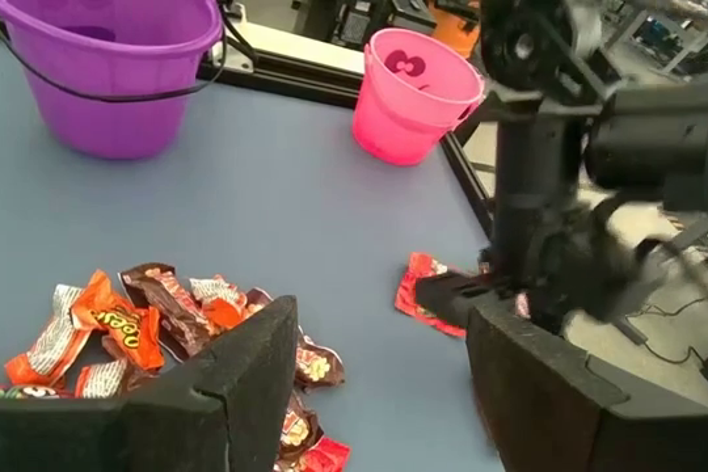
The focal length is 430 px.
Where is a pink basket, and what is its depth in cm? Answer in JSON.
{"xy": [425, 66], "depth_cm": 56.7}
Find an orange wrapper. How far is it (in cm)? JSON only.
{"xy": [104, 312], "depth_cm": 26.7}
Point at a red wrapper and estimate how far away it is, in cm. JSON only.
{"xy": [428, 264], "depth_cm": 43.5}
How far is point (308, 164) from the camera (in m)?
0.489
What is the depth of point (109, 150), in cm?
37.3
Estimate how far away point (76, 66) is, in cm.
29.3
